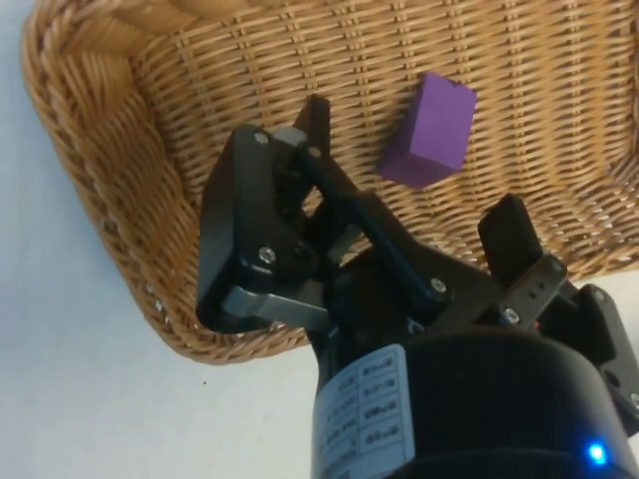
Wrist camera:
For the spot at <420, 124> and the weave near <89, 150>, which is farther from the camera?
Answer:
The spot at <420, 124>
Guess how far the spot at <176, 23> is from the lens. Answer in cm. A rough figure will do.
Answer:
Approximately 27 cm
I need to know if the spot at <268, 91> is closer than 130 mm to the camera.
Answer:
Nope
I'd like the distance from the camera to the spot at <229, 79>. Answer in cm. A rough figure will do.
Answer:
Approximately 30 cm
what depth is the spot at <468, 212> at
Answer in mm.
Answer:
Approximately 351 mm
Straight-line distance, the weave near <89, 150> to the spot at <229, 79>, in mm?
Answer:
Approximately 78 mm
